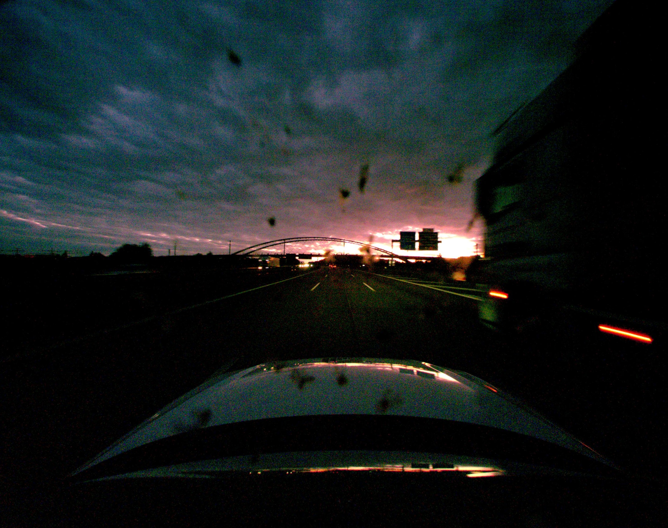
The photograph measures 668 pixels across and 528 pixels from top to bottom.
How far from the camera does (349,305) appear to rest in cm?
935

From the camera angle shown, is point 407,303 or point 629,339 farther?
point 407,303

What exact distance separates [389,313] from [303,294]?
6.31 meters

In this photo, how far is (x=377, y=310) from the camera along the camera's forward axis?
26.6ft

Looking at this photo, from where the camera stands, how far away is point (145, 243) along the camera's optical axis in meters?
60.9

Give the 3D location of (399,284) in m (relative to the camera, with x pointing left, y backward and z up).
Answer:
(-4.36, -18.01, -1.58)

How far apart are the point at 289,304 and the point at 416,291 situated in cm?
735

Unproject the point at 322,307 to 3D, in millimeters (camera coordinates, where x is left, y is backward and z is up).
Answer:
(596, -8932, -1595)

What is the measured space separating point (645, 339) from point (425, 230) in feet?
213

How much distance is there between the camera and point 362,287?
16726 mm

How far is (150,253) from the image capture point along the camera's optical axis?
61.1 meters

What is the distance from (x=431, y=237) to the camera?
63158 millimetres

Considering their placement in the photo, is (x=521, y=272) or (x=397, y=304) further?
(x=397, y=304)

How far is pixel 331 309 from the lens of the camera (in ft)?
28.1

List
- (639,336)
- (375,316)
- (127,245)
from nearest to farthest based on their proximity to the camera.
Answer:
(639,336) → (375,316) → (127,245)

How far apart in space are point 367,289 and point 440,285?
18.5ft

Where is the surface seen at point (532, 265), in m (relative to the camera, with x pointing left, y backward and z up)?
(-2.74, -3.54, -0.04)

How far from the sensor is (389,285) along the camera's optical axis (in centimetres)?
1817

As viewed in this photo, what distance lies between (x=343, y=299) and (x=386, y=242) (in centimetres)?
5449

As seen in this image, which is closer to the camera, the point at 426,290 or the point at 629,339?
the point at 629,339

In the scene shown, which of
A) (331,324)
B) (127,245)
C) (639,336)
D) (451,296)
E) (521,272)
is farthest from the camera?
(127,245)

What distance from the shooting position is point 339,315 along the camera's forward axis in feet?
24.6

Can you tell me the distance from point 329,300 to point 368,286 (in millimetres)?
7289
